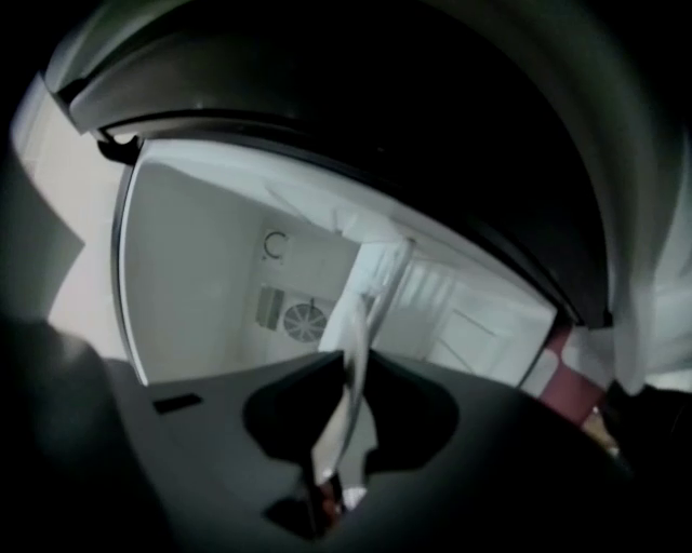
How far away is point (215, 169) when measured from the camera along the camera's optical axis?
68 millimetres

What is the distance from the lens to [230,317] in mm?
244

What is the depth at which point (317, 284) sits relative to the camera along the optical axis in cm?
27.8

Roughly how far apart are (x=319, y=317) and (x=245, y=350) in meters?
0.190

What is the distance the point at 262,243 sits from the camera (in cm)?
25.6

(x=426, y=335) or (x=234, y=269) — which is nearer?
(x=234, y=269)

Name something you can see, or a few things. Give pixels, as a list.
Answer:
- plate (355,323)

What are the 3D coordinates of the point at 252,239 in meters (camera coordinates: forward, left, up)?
(0.237, 0.156, 0.055)

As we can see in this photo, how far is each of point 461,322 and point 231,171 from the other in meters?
0.334

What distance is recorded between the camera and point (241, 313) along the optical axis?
0.276 metres

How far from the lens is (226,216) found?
0.529 feet

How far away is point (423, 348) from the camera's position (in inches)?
11.84

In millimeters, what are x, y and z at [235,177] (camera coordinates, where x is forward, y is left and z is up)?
(80, 71, 59)

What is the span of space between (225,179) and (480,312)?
1.093ft

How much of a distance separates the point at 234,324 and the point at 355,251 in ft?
0.859

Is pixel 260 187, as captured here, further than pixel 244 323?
No

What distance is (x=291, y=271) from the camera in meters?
0.270

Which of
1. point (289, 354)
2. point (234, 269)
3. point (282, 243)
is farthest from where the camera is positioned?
point (289, 354)
